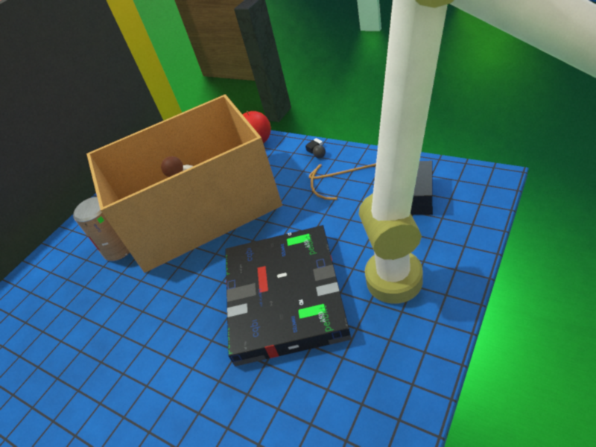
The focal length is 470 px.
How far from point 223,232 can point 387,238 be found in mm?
396

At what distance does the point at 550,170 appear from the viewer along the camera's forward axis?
1.972m

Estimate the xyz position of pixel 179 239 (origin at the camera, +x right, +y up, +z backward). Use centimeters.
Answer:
(-22.5, -3.0, -89.0)

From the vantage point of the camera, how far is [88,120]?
3.781ft

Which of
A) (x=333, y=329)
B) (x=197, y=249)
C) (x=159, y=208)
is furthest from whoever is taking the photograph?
(x=197, y=249)

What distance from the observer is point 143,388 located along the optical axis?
72.5 centimetres

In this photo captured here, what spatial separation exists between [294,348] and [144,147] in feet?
1.733

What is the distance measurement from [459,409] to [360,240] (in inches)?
32.52

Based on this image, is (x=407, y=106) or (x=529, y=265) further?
(x=529, y=265)

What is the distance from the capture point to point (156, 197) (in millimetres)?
813

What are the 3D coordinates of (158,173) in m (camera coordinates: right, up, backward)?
(-0.301, 0.108, -1.008)

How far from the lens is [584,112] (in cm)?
218.2

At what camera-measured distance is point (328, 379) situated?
0.673 m

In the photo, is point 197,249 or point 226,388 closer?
point 226,388

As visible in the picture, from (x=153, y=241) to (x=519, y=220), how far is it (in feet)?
4.860

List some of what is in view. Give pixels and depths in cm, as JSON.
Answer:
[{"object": "ball", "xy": [319, 151], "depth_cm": 101.6}, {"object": "can", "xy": [99, 230], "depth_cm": 87.6}]

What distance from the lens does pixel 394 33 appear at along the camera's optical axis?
0.474 meters

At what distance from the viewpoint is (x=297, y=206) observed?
0.942 meters
